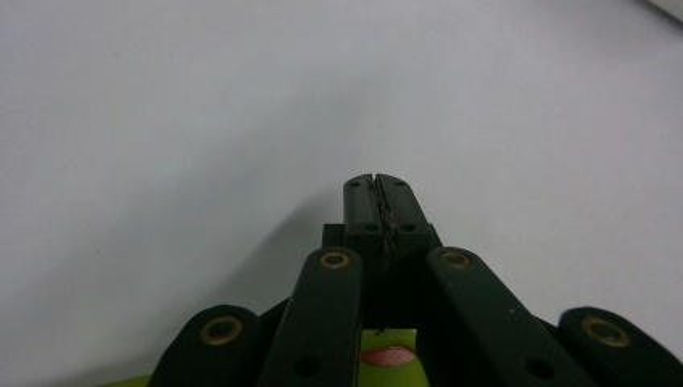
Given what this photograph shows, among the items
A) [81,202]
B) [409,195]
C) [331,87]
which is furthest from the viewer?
[331,87]

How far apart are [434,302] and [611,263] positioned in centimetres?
10.5

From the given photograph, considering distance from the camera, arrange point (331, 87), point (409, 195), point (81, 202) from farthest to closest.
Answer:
point (331, 87)
point (81, 202)
point (409, 195)

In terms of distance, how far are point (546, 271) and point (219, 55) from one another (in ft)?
0.510

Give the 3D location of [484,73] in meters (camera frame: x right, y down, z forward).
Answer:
(0.064, -0.054, 0.156)

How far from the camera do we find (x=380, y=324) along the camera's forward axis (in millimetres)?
82

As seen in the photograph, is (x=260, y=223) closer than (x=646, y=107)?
Yes

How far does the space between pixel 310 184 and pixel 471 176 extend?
6.4cm

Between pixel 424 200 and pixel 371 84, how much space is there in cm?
5.5

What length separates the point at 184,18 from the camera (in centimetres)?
15.2

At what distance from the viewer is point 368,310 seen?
0.266 ft

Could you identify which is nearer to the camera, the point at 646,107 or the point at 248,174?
the point at 248,174

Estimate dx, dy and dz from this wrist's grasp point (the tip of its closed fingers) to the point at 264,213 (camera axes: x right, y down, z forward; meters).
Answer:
(-0.037, 0.000, 0.013)

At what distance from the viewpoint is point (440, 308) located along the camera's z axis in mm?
66

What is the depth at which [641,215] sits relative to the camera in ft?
0.459

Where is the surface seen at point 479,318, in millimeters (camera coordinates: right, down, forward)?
(23, 20, 57)

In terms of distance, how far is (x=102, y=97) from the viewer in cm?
13.6

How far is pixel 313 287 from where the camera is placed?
64mm

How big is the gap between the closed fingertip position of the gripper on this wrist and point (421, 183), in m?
0.033

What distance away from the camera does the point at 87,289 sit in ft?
0.369

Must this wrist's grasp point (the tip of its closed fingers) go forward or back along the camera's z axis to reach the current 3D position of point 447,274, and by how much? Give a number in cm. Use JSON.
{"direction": "back", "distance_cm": 4.5}

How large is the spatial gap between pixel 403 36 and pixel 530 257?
10.8 cm

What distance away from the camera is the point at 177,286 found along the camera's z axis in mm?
115

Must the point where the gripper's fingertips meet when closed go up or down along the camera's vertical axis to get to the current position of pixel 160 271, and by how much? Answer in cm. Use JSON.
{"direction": "down", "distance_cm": 1.8}

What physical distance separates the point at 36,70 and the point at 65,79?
0.040 feet

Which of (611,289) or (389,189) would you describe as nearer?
(389,189)

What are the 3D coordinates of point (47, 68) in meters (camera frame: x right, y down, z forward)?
(-0.117, -0.050, 0.138)
